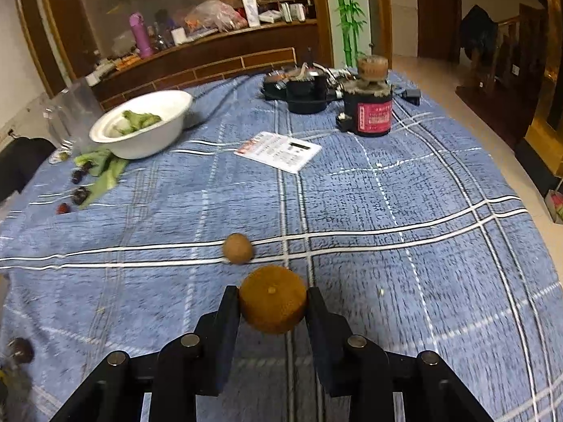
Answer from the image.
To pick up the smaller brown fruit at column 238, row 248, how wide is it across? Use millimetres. 21 millimetres, roughly.
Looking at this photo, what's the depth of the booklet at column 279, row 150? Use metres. 0.258 metres.
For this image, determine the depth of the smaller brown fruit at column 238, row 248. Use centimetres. The depth is 16.3 centimetres.
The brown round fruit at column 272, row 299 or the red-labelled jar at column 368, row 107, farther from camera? The red-labelled jar, I'd say.
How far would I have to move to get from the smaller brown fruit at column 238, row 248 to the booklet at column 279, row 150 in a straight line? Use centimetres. I'd say 13.9 centimetres.
